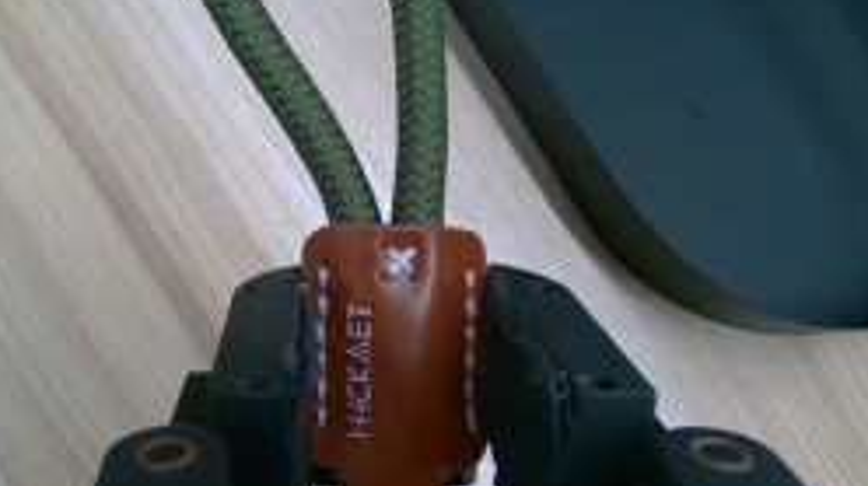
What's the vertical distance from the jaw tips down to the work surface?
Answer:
4.7 inches
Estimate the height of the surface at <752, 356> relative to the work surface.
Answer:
0.0 inches
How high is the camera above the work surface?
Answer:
9.1 inches
